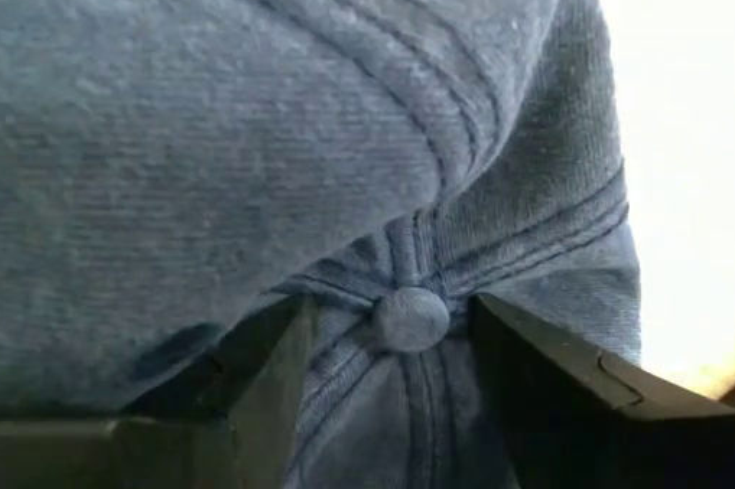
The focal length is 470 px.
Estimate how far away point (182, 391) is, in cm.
6.2
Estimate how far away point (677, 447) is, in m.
0.048
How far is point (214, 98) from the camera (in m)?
0.068
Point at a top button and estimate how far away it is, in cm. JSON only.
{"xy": [410, 318], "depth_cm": 10.0}
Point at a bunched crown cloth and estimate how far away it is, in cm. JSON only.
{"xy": [355, 339], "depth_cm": 10.3}
